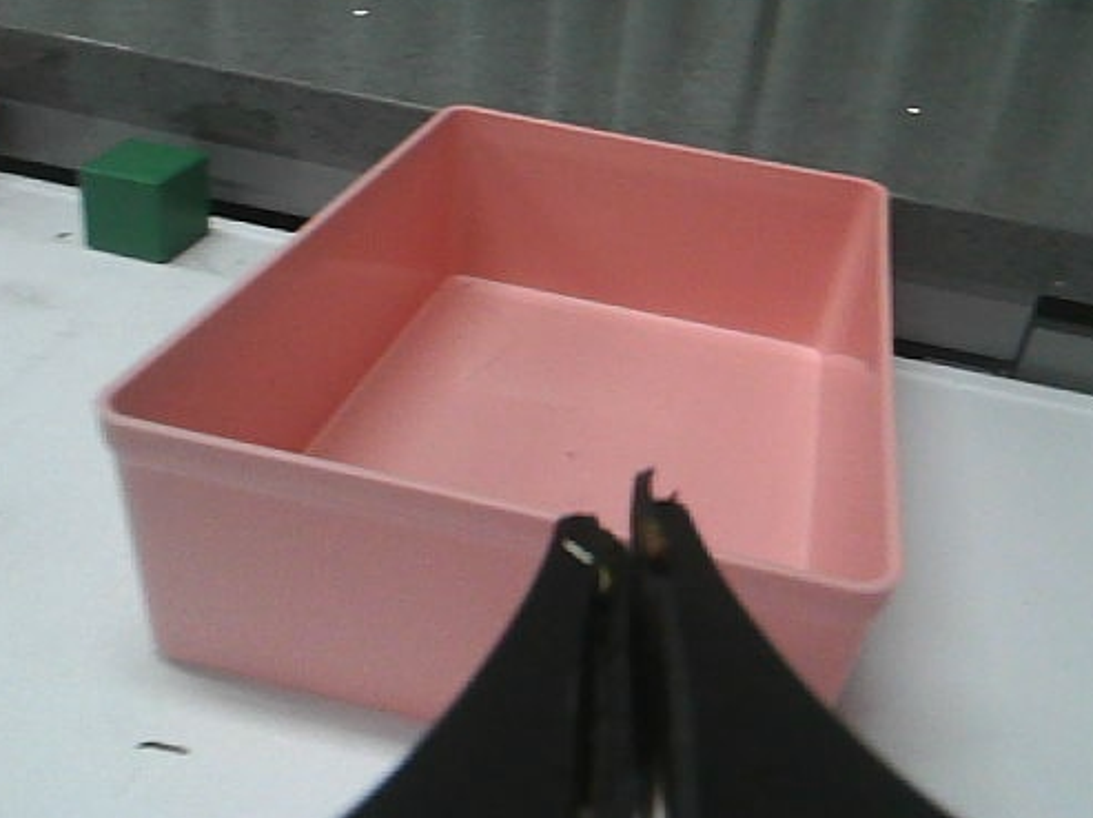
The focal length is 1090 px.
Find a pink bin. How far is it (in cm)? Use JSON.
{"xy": [535, 311], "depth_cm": 60.7}
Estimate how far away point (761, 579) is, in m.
0.30
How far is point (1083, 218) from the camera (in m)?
0.59
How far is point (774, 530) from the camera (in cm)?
47.3
